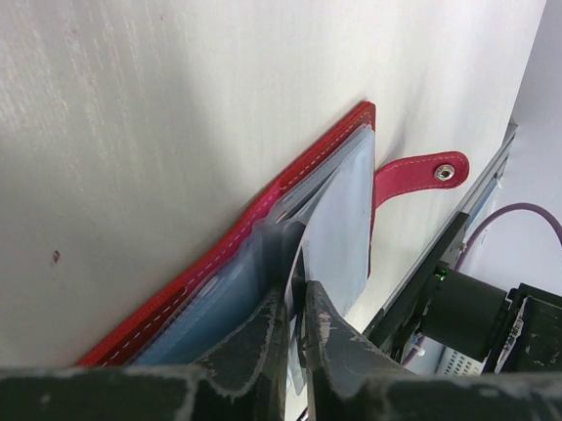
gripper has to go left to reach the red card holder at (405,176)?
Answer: No
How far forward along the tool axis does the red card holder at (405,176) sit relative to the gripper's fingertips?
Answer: 6.8 centimetres
